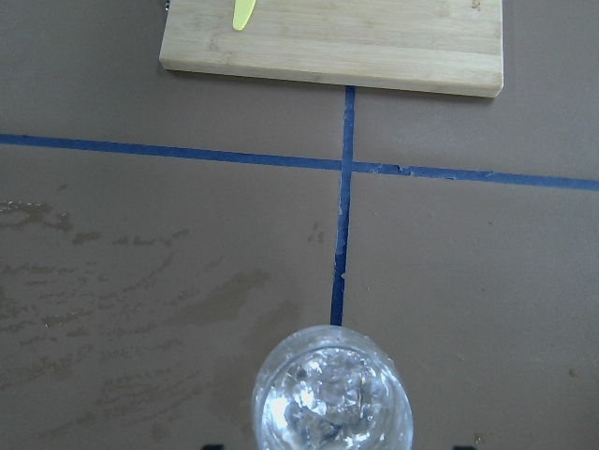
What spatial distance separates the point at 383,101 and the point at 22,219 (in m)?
0.358

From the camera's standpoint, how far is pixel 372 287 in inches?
15.04

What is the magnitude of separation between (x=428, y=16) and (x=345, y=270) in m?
0.263

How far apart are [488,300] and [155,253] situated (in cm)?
29.8

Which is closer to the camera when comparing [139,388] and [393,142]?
[139,388]

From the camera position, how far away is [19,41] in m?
0.443

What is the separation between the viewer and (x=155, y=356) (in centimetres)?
36.9

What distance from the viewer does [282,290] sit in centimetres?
38.2

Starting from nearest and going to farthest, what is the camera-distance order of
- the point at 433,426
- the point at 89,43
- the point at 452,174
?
the point at 433,426 < the point at 452,174 < the point at 89,43

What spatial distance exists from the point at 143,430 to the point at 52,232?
0.194 m

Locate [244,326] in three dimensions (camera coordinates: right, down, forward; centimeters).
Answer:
(-4.8, 8.9, 37.4)

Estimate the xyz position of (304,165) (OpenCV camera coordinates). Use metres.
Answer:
(0.004, -0.055, 0.409)

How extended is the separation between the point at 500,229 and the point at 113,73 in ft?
1.320

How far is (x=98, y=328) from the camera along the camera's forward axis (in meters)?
0.375

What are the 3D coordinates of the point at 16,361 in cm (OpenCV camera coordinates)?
(-24.3, 11.8, 36.9)

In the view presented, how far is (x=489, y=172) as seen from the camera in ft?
1.335

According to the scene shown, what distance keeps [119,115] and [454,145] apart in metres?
0.325

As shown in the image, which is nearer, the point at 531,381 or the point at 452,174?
the point at 531,381

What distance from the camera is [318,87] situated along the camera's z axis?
429 millimetres

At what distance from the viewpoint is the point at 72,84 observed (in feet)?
1.414

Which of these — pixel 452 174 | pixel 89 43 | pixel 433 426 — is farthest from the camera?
pixel 89 43

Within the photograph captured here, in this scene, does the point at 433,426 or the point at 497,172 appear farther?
the point at 497,172

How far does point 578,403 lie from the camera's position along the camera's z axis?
1.176 ft
